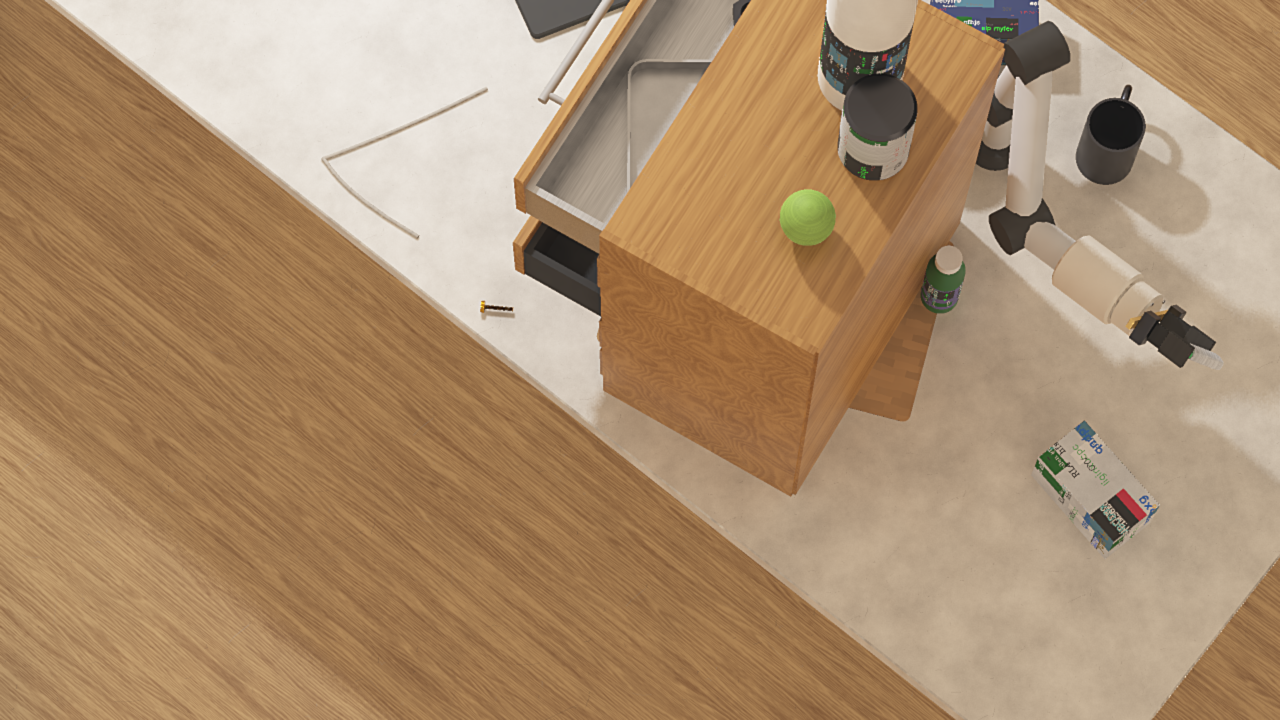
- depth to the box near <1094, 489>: 3.67 m
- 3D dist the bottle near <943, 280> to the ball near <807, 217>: 0.49 m
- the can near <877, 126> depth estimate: 3.24 m
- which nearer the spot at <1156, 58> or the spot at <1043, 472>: the spot at <1043, 472>
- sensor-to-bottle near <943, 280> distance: 3.72 m
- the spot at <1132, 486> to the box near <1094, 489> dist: 0.04 m
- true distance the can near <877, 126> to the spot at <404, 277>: 0.79 m
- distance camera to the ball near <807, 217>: 3.26 m
